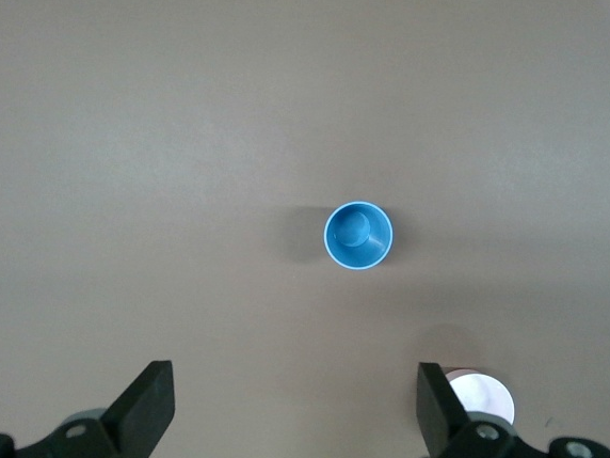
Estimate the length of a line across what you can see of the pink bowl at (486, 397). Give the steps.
Physical size ≈ 5.8 cm
Edge pixels: (476, 411), (486, 375)
Size in pixels = √((486 − 476)² + (411 − 375)²) = 37 px
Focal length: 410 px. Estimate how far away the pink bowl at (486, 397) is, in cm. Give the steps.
Distance = focal length × physical size / size in pixels = 410 × 5.8 / 37 = 64.3 cm
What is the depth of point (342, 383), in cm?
62.4
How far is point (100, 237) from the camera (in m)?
0.602
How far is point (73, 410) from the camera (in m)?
0.621
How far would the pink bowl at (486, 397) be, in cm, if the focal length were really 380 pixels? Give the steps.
Distance = focal length × physical size / size in pixels = 380 × 5.8 / 37 = 59.6 cm
